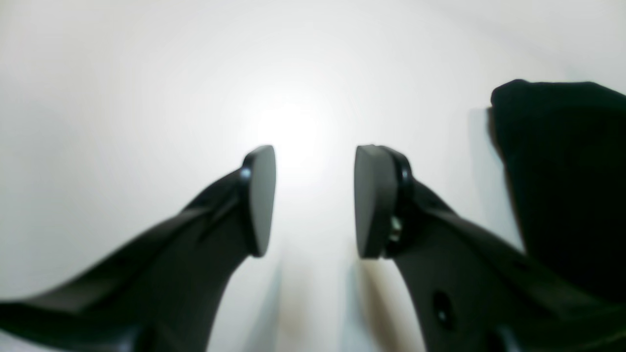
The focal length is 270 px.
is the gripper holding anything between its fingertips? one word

No

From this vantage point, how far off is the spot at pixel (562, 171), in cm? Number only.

17.7

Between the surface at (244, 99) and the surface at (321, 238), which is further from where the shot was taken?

surface at (244, 99)

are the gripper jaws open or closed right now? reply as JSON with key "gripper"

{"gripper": "open"}

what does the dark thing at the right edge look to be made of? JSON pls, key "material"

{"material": "fabric"}

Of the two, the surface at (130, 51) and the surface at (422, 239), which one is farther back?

surface at (130, 51)

